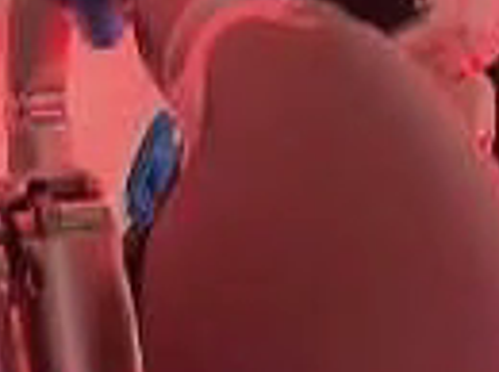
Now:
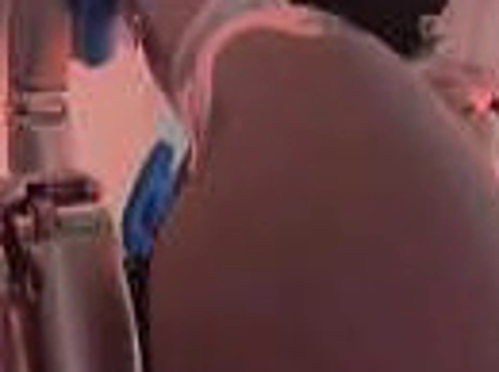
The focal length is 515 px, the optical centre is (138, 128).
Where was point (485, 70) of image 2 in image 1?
[474, 36]
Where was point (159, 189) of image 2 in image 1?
[161, 159]
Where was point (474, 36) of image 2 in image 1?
[463, 3]
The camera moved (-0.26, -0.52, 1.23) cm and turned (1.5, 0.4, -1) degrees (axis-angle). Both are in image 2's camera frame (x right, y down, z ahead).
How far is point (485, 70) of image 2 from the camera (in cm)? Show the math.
Same point in image 1: (474, 36)
Lens distortion: too large to triangulate
Depth ≈ 27.8 cm
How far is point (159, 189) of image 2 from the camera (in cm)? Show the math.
Same point in image 1: (161, 159)
Lens distortion: too large to triangulate
Depth ≈ 37.2 cm
